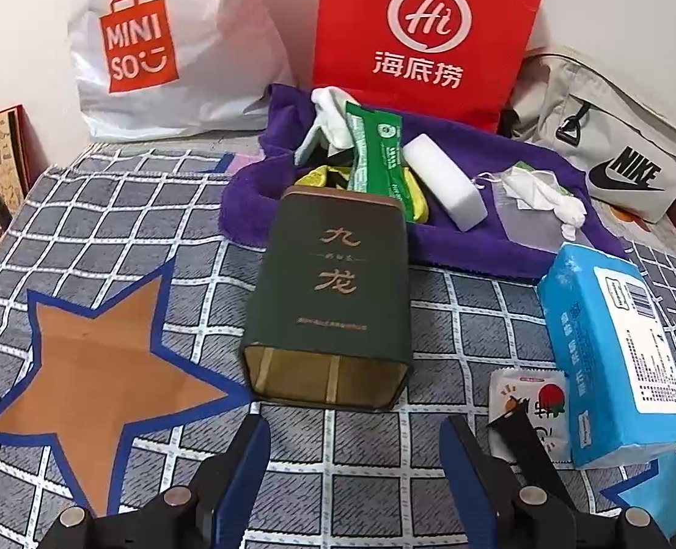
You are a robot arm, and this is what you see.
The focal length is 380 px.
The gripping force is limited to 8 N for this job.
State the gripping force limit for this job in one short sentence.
The gripping force limit is 8 N.

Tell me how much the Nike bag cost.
Can't tell from the photo.

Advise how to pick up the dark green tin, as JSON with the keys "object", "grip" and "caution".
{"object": "dark green tin", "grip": "close the jaws on its two opposite sides", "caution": "use moderate force so the thin walls don't dent"}

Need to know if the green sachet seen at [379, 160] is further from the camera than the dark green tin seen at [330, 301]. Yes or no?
Yes.

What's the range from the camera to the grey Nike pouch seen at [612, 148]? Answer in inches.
Depth: 14.5 inches.

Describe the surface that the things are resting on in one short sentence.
They rest on a grey cloth with a pale grid pattern and large blue-edged stars.

